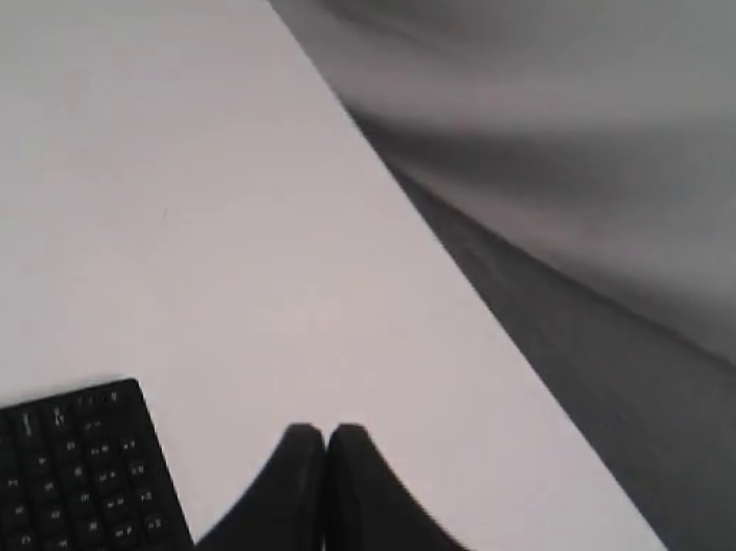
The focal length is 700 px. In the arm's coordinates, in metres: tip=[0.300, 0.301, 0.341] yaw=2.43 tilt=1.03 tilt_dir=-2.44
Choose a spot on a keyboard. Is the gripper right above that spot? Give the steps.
Keyboard: pixel (49, 500)
Going straight down, the gripper lands: below the image
Gap right in the image ≈ -0.076 m
Gap up in the image ≈ 0.134 m
Image right, in the arm's axes = (cos(yaw), sin(yaw)) = (cos(2.43), sin(2.43)) = (-0.757, 0.653)
Image up, in the arm's axes = (-sin(yaw), cos(yaw)) = (-0.653, -0.757)
Move = gap right × image right + gap up × image up = -0.076 × (-0.757, 0.653) + 0.134 × (-0.653, -0.757) = (-0.030, -0.151) m
Target = tip + move = (0.300, 0.301) + (-0.030, -0.151) = (0.270, 0.150) m
Distance to move = √((-0.030)² + (-0.151)²) = 0.154 m
Lined up (within 0.02 m)? 0.154 ≥ 0.02, so no
